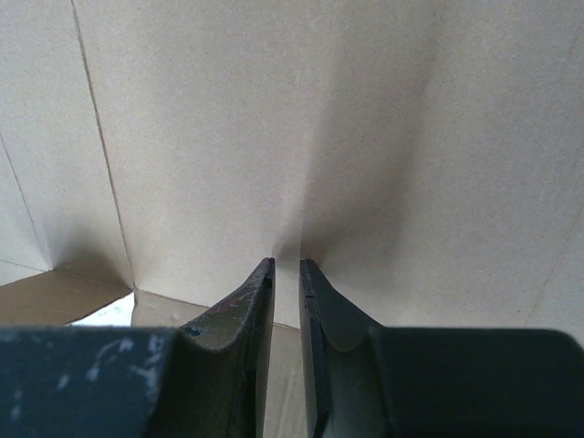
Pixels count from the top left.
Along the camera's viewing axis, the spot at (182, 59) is 0.126 m out.
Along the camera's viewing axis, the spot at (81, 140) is 0.157 m out.
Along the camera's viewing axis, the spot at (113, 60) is 0.134 m out.
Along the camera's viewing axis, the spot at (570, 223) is 0.113 m out.
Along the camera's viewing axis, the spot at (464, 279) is 0.133 m out.
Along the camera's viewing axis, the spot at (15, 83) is 0.153 m out.
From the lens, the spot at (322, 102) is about 0.119 m away.
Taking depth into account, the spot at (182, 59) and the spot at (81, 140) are 0.066 m apart.
